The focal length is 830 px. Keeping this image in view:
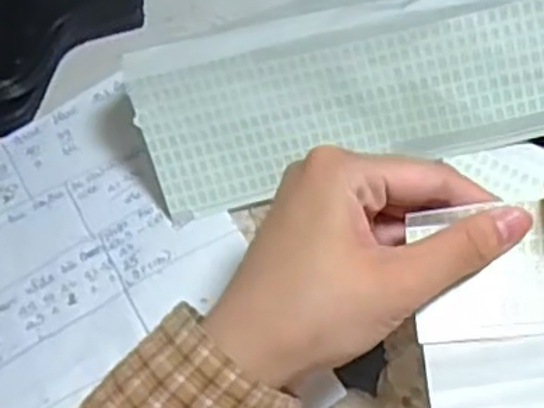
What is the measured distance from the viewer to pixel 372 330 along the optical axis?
267mm

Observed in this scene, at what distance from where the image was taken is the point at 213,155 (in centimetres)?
38.2

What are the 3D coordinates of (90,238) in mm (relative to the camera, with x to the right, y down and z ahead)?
(-85, 16, 400)

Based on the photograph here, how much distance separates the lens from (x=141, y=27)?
1.505 feet

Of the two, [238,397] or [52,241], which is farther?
[52,241]

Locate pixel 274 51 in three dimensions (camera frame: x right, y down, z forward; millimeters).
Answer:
(1, -66, 355)

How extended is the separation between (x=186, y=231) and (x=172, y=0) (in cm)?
15.2

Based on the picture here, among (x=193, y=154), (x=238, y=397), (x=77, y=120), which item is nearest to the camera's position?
(x=238, y=397)

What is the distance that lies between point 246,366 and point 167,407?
0.090 ft

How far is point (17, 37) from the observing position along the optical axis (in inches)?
17.72

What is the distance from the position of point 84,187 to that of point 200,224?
66 millimetres

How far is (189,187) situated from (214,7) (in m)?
0.128

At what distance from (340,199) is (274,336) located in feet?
0.165

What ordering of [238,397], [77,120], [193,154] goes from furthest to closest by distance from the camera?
[77,120], [193,154], [238,397]

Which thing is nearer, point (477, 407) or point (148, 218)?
point (477, 407)

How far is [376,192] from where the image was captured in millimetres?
282

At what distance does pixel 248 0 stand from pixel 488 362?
262 mm

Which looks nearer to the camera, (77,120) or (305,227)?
(305,227)

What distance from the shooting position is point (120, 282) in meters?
0.385

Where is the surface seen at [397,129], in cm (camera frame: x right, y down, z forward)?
(5.6, -3.4, 36.6)

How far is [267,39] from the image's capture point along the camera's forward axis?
1.165 ft

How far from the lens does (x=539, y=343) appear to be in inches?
11.33

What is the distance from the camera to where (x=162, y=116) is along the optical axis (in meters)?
0.376
